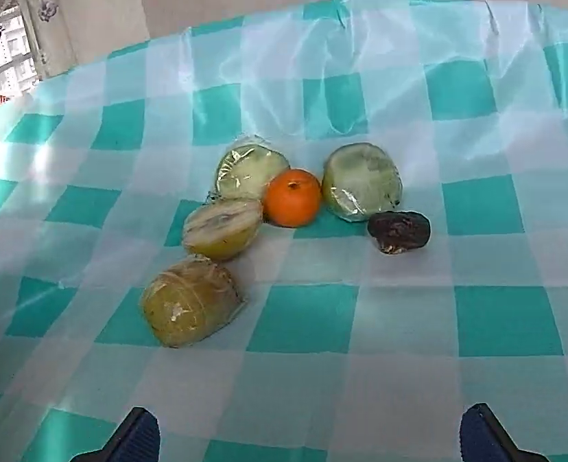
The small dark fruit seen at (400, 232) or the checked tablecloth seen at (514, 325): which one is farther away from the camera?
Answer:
the small dark fruit
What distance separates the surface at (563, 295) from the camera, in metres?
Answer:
approx. 0.211 m
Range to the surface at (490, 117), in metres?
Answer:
approx. 0.321 m
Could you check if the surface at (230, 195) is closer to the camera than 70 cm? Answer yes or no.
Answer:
yes
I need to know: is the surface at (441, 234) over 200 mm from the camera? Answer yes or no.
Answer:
yes
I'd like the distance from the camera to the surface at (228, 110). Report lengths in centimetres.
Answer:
approx. 39.0 cm
